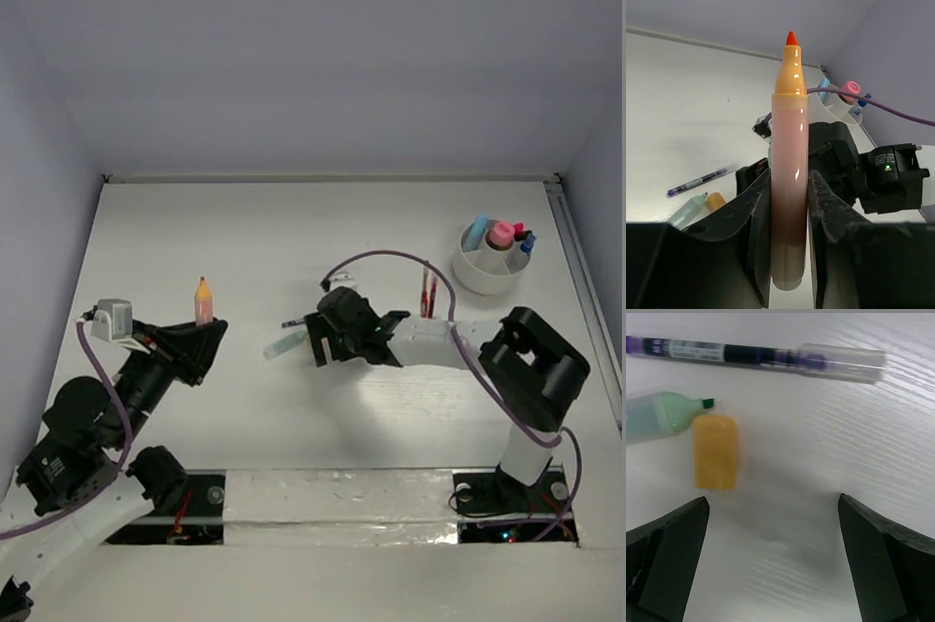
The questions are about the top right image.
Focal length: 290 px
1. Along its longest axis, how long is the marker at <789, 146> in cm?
10.6 cm
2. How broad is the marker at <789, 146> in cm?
1.5 cm
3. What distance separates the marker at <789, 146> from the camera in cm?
11.2 cm
